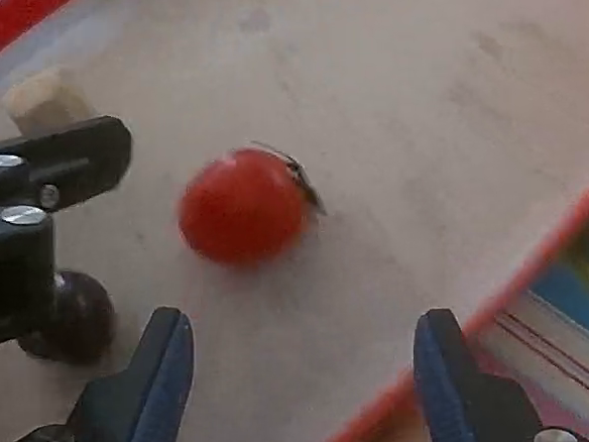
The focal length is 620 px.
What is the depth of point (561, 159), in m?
0.18
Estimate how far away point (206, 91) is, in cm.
21.1
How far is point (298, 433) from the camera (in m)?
0.15
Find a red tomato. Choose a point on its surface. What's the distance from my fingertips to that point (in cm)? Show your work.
Where the fingertips would meet: pixel (300, 334), depth ≈ 12.9 cm
Red tomato: pixel (247, 206), depth ≈ 15.7 cm
Forward = object depth - fingertip depth = 15.7 - 12.9 = 2.8 cm
Right of the fingertips ≈ -1.3 cm
Down from the fingertips ≈ -2.6 cm
Straight-line distance = √(forward² + right² + down²) = √(2.8² + (-1.3)² + (-2.6)²) = 4.0 cm
